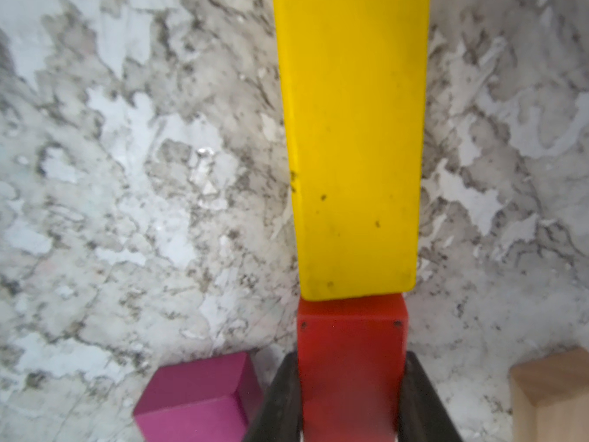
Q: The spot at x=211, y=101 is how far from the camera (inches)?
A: 2.9 inches.
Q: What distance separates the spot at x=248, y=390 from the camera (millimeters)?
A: 97 millimeters.
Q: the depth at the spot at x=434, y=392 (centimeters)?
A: 7.5 centimeters.
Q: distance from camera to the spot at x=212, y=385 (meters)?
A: 0.093 meters.
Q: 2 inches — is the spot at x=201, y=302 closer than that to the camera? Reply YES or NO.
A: NO.
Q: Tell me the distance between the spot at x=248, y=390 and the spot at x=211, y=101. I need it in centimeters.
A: 7.9 centimeters.
